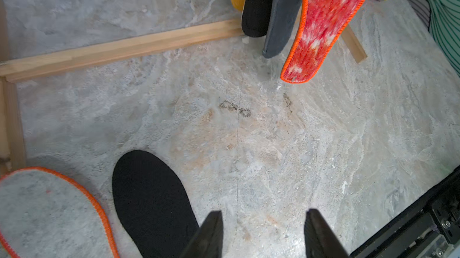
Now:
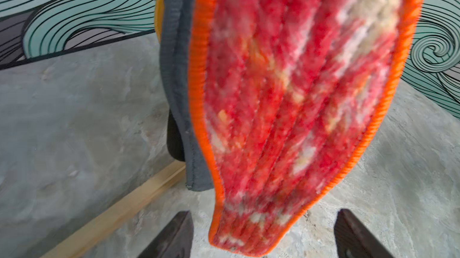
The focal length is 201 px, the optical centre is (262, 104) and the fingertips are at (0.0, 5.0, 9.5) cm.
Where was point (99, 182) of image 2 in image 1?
[158, 22]
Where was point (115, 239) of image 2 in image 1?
[161, 57]
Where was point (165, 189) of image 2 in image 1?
[198, 43]
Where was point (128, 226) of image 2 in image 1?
[170, 54]
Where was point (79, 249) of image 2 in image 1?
[145, 46]
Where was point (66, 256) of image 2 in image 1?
[138, 45]
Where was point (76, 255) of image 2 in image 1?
[141, 51]
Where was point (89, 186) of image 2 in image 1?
[152, 22]
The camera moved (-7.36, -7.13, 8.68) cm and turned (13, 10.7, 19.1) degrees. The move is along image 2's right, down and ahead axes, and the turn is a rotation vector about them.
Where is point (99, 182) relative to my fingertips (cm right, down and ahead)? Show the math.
Match in image 1: (158, 22)
Lens distortion: small, but non-square pixels can throw off triangulation
Estimated depth ≈ 25.0 cm
Right of the camera ≈ -20.4 cm
Down from the camera ≈ 9.1 cm
From the fingertips = (right, down, depth) − fingertips = (-20.4, 9.1, 25.0) − (0.0, 5.0, 9.5) = (-20.4, 4.1, 15.5) cm
Between the fingers? no
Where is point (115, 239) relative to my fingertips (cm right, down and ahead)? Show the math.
Match in image 1: (161, 57)
Lens distortion: small, but non-square pixels can throw off triangulation
Estimated depth ≈ 22.1 cm
Right of the camera ≈ -16.3 cm
Down from the camera ≈ 14.0 cm
From the fingertips = (right, down, depth) − fingertips = (-16.3, 14.0, 22.1) − (0.0, 5.0, 9.5) = (-16.3, 9.0, 12.6) cm
Between the fingers? no
